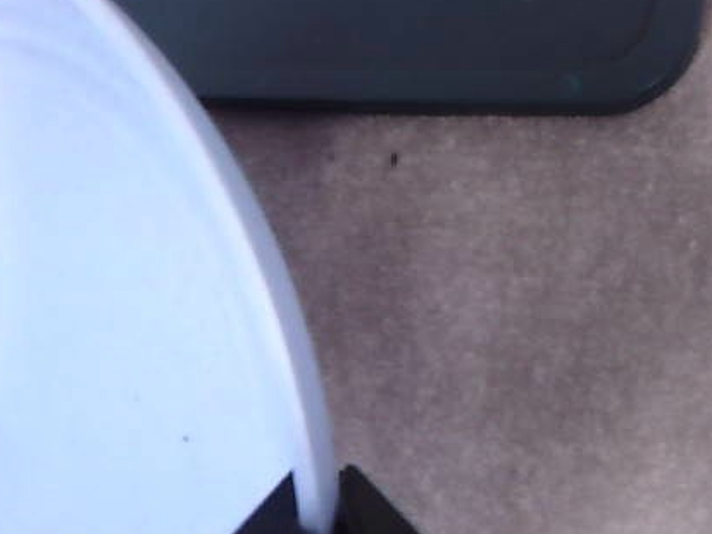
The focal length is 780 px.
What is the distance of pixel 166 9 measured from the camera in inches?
12.33

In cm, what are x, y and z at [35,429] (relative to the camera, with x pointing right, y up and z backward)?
(-7.2, -3.6, -17.0)

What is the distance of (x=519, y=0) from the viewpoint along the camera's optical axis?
24.9 cm

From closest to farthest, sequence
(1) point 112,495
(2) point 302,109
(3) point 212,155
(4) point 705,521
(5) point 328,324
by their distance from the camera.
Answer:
(3) point 212,155
(1) point 112,495
(4) point 705,521
(5) point 328,324
(2) point 302,109

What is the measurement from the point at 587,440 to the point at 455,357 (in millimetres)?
44

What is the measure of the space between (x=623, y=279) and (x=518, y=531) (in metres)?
0.076

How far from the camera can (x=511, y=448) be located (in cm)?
22.3

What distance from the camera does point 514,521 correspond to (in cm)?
21.8

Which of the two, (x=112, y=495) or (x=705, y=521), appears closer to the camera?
(x=112, y=495)

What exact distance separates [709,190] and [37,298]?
0.174 meters

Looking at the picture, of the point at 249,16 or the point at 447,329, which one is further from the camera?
the point at 249,16

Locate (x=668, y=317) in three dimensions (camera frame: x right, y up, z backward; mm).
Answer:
(84, -14, -214)

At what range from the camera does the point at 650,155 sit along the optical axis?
0.226 metres

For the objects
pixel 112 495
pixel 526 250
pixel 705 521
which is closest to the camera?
pixel 112 495

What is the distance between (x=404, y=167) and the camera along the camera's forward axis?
258 mm

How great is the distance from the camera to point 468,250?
0.242 meters

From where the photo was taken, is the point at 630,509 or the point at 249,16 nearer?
the point at 630,509

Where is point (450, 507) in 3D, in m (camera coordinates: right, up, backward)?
(0.028, -0.070, -0.226)

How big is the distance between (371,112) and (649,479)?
143mm

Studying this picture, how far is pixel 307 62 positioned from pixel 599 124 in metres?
0.103

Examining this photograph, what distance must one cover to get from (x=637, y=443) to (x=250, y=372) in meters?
0.127

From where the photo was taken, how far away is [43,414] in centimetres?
16.7

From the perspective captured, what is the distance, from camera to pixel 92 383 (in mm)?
155
